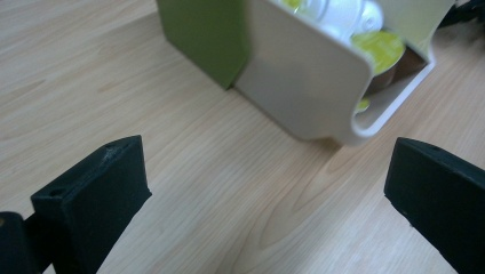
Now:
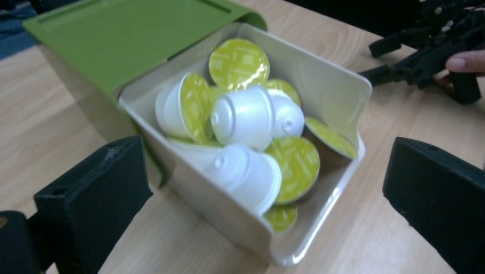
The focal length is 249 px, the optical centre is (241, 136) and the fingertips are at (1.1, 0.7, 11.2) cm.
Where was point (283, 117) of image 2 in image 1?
[365, 15]
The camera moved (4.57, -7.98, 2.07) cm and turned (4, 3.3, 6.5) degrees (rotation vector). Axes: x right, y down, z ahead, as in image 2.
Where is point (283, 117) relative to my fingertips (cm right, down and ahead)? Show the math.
In image 1: (365, 15)
Lens distortion: small
Without the rotation = (365, 15) rotated by (-4, -3.3, -6.5) degrees = (331, 27)
Parallax in y = 27 - 117 = -90 px
Pixels from centre = 27 - 136 = -109 px
Depth = (focal length * move down - pixels from centre * move ahead) / parallax = (249 * (-7.98) - (-109) * 2.07) / (-90) = (-1987.02 - (-225.63)) / (-90) = -1761.39 / (-90) = 19.6 cm
Right of the camera = (x - centre x) * depth / focal length = (283 - 241) * 19.6 / 249 = 3.3 cm
Down from the camera = (y - centre y) * depth / focal length = (117 - 136) * 19.6 / 249 = -1.5 cm
Offset = (right, down, depth) - fingertips = (3.3, -1.5, 19.6) - (1.1, 0.7, 11.2) = (2.2, -2.2, 8.4) cm
Between the fingers? no
